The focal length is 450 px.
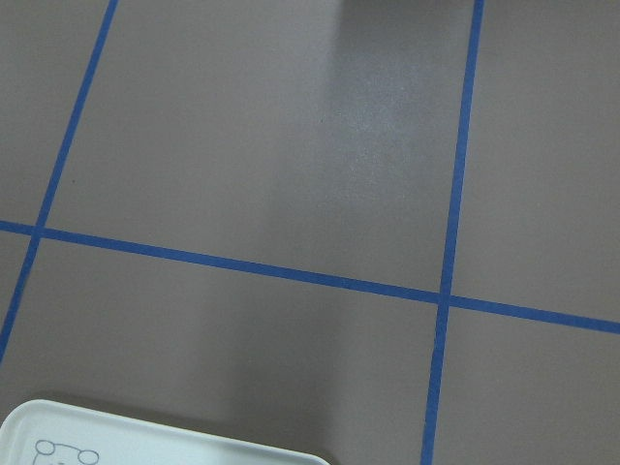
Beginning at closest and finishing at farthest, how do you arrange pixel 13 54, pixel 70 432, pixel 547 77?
1. pixel 70 432
2. pixel 547 77
3. pixel 13 54

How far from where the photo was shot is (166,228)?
445 mm

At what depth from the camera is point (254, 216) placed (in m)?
0.444

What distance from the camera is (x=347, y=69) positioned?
18.72 inches

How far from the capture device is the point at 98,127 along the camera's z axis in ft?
1.556

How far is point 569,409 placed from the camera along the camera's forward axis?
15.35 inches

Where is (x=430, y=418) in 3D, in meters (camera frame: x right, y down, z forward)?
(0.106, 0.166, 0.394)

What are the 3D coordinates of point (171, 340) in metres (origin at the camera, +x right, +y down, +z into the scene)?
(-0.130, 0.103, 0.420)

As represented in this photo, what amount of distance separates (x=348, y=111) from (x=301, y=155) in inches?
2.66

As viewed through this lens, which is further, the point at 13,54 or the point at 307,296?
the point at 13,54

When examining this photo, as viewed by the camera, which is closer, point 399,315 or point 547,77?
point 399,315

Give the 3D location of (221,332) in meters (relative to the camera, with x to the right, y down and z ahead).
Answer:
(-0.083, 0.096, 0.420)

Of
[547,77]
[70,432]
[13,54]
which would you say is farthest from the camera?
[13,54]

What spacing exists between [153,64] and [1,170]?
195 millimetres

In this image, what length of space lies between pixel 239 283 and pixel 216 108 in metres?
0.187

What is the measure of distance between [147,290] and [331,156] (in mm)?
224

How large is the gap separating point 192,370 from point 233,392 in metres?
0.044

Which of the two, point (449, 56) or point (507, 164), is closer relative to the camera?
point (507, 164)

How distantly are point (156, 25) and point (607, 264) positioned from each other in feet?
1.730

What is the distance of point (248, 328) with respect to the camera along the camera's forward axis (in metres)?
0.419

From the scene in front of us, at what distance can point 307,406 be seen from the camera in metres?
0.401

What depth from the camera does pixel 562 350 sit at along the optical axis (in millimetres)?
401

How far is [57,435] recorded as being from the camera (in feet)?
1.317
